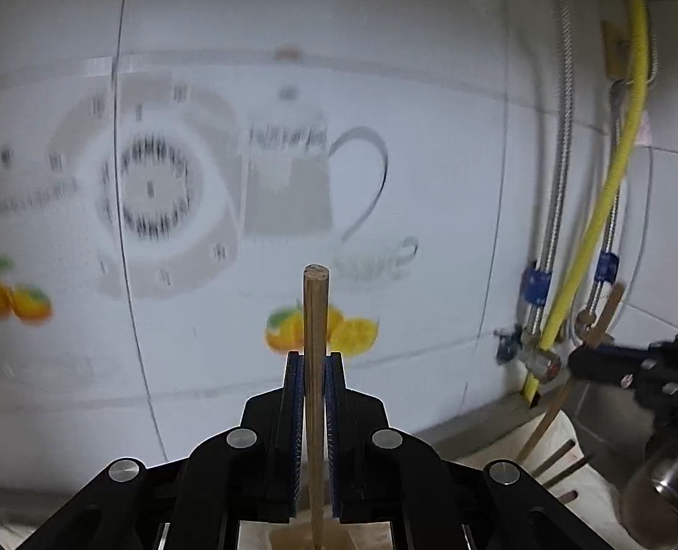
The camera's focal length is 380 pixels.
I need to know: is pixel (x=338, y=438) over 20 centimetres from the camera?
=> no
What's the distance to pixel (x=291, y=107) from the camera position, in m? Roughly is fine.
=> 0.24 metres
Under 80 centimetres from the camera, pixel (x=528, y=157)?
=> yes
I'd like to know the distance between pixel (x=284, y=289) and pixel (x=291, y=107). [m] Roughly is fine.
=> 0.13 metres
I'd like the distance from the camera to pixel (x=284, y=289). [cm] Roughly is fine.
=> 28 centimetres
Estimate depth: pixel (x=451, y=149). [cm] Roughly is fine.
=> 31 centimetres
